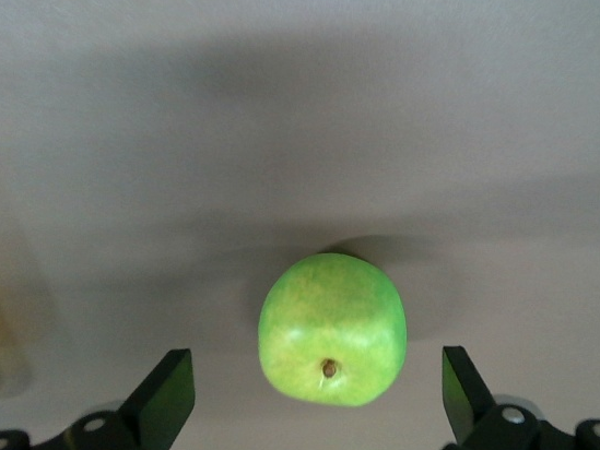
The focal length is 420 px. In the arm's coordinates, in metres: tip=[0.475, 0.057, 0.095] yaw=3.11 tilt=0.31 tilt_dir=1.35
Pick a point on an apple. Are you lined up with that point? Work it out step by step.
Apple: at (333, 330)
Spot straight below the gripper: (329, 273)
Error right in the picture ≈ 0.004 m
Error up in the picture ≈ -0.016 m
Picture right, in the arm's axes = (cos(yaw), sin(yaw)) = (cos(3.11), sin(3.11)) = (-1.000, 0.032)
Picture up, in the arm's axes = (-sin(yaw), cos(yaw)) = (-0.032, -1.000)
Move = error right × picture right + error up × picture up = 0.004 × (-1.000, 0.032) + (-0.016) × (-0.032, -1.000) = (-0.003, 0.016) m
Target = tip + move = (0.475, 0.057) + (-0.003, 0.016) = (0.472, 0.073) m
Length of the move = √((-0.003)² + 0.016²) = 0.016 m
Lined up (within 0.02 m)? 0.016 < 0.02, so yes
